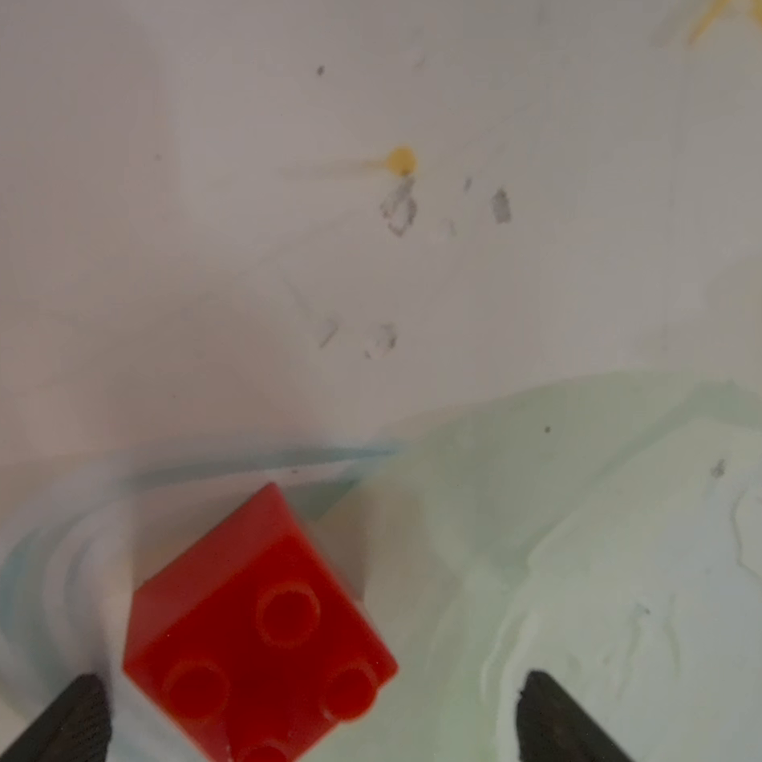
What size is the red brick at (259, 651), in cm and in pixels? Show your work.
Physical size ~ 3.8 cm
Endpoints: (181, 554), (326, 735)
Size in pixels = sqrt((326 - 181)**2 + (735 - 554)**2) = 232 px
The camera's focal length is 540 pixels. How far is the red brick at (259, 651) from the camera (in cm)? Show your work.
Distance from the camera = focal length * physical size / size in pixels = 540 * 3.8 / 232 = 8.8 cm
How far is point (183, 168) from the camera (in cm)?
8.8
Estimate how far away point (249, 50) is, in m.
0.088
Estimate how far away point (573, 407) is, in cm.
11.5
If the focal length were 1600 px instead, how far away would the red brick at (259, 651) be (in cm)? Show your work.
Distance from the camera = focal length * physical size / size in pixels = 1600 * 3.8 / 232 = 26.2 cm
